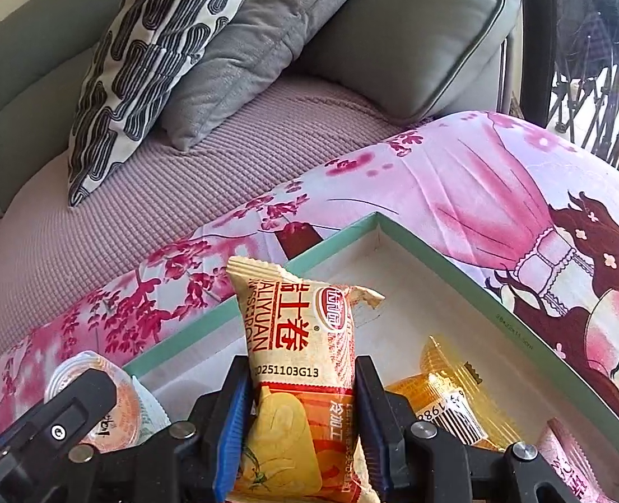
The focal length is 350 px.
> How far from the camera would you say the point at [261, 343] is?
About 107 mm from the camera.
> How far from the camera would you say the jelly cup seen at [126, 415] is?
About 117 mm from the camera.
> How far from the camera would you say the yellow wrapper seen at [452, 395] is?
About 117 mm from the camera.
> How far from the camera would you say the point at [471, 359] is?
About 166 mm from the camera.
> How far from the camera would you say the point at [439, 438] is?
About 72 mm from the camera.
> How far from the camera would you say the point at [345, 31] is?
About 393 mm from the camera.
